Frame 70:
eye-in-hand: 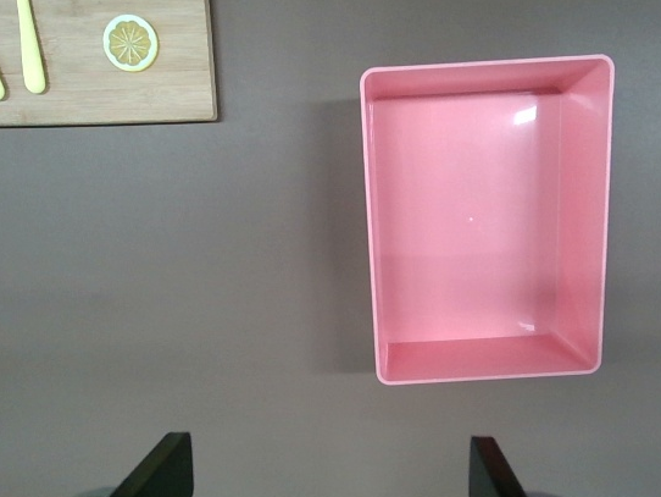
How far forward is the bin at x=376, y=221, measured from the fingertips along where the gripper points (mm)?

367

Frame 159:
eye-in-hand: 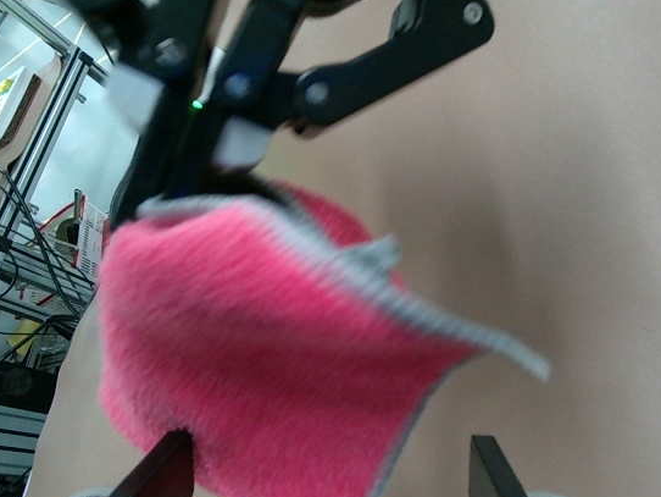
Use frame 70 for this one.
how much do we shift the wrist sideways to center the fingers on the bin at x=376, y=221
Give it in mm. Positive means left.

-25

